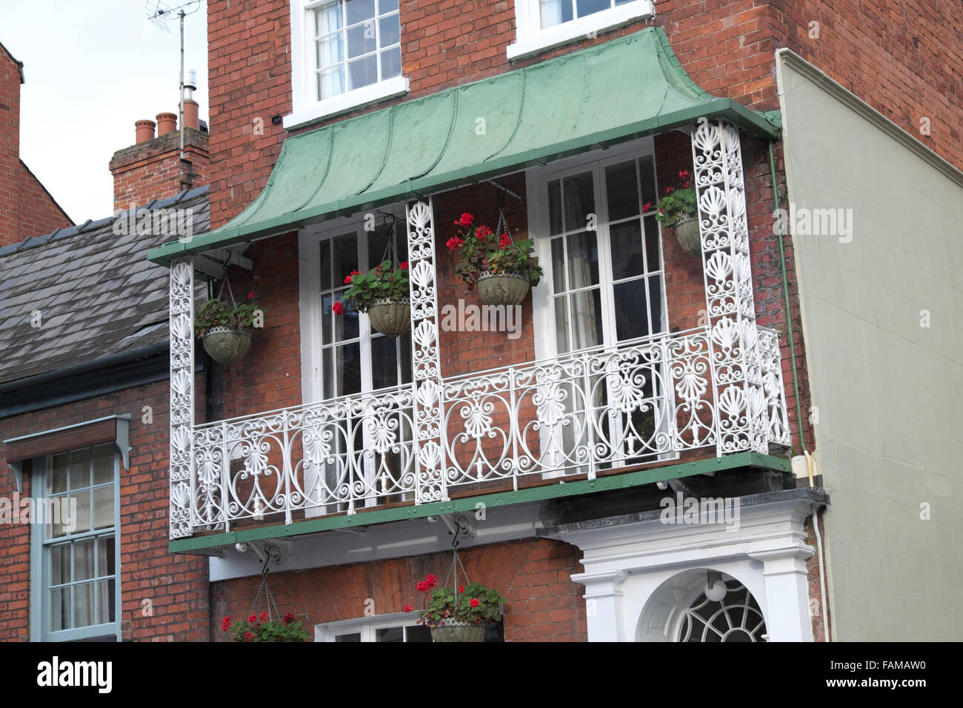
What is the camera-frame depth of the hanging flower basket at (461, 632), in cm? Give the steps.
Edges: (430, 633), (485, 633)
Physical size parallel to the image plane ≈ 40.1 cm
Size in the image = 485 − 430 = 55 px
Focal length ≈ 1380 px
Distance from the camera = focal length × physical size / size in the image = 1380 × 40.1 / 55 = 1006.1 cm
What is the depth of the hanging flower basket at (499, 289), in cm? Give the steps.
Edges: (476, 289), (530, 287)
Physical size parallel to the image plane ≈ 40.9 cm
Size in the image = √((530 − 476)² + (289 − 287)²) = 54 px
Distance from the camera = focal length × physical size / size in the image = 1380 × 40.9 / 54 = 1045.2 cm
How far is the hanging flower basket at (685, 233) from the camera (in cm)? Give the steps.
Edges: (687, 214), (690, 255)
Physical size parallel to the image plane ≈ 29.8 cm
Size in the image = √((690 − 687)² + (255 − 214)²) = 41 px
Distance from the camera = focal length × physical size / size in the image = 1380 × 29.8 / 41 = 1003.0 cm
